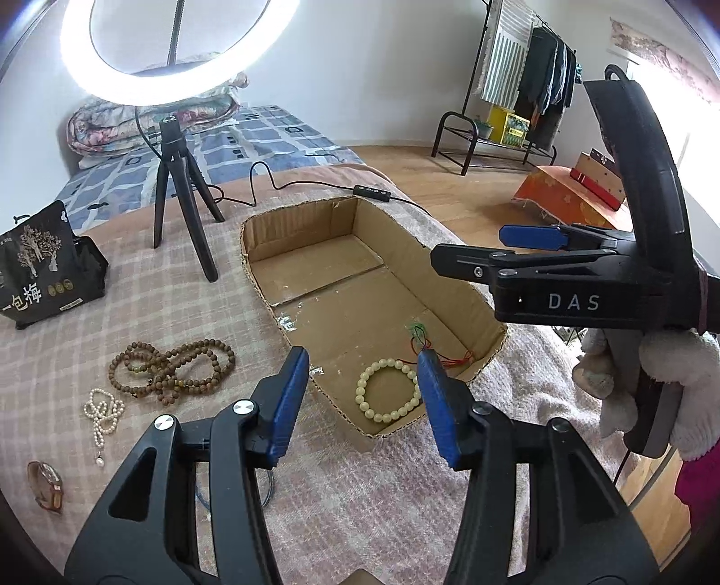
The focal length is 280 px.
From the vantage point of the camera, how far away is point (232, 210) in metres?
0.413

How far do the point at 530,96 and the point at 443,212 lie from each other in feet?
4.651

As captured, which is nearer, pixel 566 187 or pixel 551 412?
pixel 551 412

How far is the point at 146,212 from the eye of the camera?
38.1cm

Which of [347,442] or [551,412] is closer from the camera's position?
[347,442]

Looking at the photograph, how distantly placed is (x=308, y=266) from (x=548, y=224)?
1542 millimetres

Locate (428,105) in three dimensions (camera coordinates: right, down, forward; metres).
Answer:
(0.504, -1.333, 1.724)

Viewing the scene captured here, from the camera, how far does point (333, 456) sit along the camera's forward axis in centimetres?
19.0

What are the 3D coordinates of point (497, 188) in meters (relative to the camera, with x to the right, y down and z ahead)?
(0.911, -0.631, 1.609)

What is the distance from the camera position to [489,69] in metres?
1.232

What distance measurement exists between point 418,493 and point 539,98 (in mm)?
2334

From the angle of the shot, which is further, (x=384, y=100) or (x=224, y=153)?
(x=384, y=100)

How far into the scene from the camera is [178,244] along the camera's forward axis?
338 mm

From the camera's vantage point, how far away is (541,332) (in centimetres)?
30.7

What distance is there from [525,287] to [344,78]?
69.83 inches

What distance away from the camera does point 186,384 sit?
203 mm

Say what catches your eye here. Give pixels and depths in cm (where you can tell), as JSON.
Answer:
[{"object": "pearl necklace", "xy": [102, 413]}, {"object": "black tripod", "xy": [179, 198], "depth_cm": 26.1}, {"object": "red cord", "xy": [454, 362]}, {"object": "thin dark ring", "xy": [271, 484]}, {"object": "open cardboard box", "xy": [484, 310], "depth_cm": 24.9}, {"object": "cream bead bracelet", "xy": [388, 389]}]

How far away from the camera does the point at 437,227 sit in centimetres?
44.2
